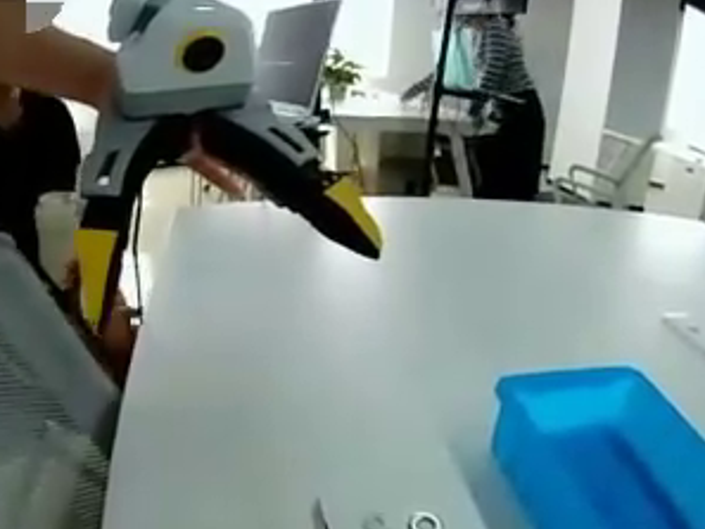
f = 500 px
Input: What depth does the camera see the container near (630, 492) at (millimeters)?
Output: Roughly 269 mm.
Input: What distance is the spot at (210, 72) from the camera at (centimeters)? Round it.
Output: Roughly 26 cm.
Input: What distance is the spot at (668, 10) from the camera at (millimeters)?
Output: Roughly 3320 mm.
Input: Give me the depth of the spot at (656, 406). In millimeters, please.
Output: Roughly 291 mm.
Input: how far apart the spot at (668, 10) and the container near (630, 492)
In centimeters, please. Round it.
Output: Roughly 463 cm.
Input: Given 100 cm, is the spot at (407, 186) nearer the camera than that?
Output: No.
